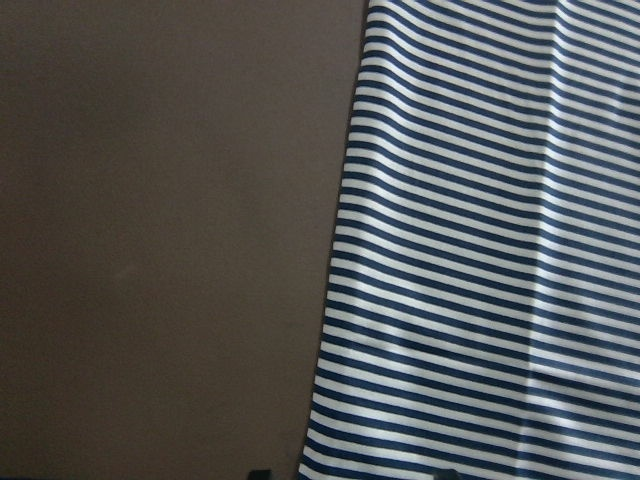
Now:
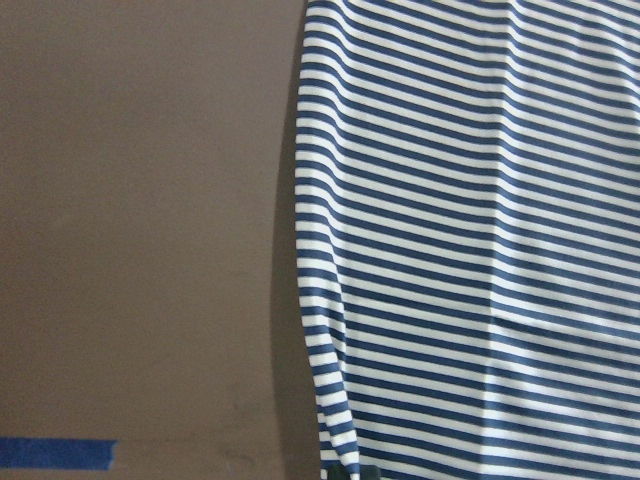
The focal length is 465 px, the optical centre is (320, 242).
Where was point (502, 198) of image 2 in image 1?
[543, 256]
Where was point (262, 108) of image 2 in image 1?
[318, 163]
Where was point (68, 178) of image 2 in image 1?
[133, 229]
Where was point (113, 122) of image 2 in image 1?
[176, 175]
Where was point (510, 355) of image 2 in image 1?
[550, 409]
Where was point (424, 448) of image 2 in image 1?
out of view
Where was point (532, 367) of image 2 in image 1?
[572, 420]
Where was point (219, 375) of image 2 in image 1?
[272, 423]
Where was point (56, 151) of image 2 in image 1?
[122, 202]
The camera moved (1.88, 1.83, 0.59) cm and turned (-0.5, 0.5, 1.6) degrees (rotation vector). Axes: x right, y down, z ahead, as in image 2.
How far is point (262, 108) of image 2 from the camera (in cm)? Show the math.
Match in image 1: (318, 163)
Lens distortion: small
Without the rotation = (318, 163) rotated by (0.5, -0.5, -1.6) degrees = (312, 159)
Shift in y = 159 - 108 = 51 px
Pixels from centre = 159 - 242 = -83 px
Depth = (focal length × move down - pixels from centre × move ahead) / shift = (465 × 1.83 - (-83) × 0.59) / 51 = (850.95 - (-48.97)) / 51 = 899.92 / 51 = 17.6 cm
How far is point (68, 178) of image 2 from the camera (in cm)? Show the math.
Match in image 1: (133, 229)
Lens distortion: small
Without the rotation = (133, 229) rotated by (0.5, -0.5, -1.6) degrees = (128, 230)
Shift in x = 128 - 68 = 60 px
Pixels from centre = 128 - 320 = -192 px
Depth = (focal length × move right - pixels from centre × move ahead) / shift = (465 × 1.88 - (-192) × 0.59) / 60 = (874.2 - (-113.28)) / 60 = 987.48 / 60 = 16.5 cm
